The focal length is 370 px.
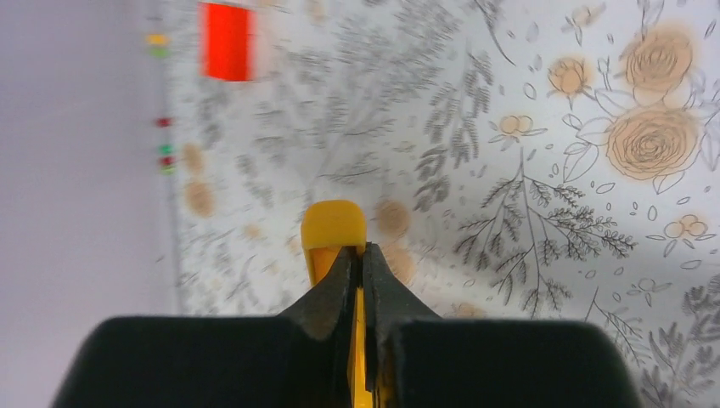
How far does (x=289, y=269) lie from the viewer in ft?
1.110

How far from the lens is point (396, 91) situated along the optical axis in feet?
0.800

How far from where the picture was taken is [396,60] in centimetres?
23.8

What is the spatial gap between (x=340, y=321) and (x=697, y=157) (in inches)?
8.52

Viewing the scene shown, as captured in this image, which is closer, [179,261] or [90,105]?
[90,105]

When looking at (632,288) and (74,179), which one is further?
(74,179)

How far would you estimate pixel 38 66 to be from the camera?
26.6 centimetres

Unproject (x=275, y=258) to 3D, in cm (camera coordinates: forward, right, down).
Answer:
(34.2, -8.2, 4.7)

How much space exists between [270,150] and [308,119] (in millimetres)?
47

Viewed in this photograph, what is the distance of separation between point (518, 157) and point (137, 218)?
0.366m

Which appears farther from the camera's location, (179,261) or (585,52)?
(179,261)

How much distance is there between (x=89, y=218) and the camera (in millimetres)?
332

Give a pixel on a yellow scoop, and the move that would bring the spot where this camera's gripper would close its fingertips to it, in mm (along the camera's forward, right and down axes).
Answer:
(334,223), offset (-19, -10, -13)

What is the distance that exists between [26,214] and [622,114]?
0.419 m

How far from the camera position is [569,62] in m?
0.199

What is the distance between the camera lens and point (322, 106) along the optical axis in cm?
27.1

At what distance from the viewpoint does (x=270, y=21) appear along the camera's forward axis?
266mm

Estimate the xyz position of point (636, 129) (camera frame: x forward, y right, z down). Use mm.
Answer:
(196, 147, -42)
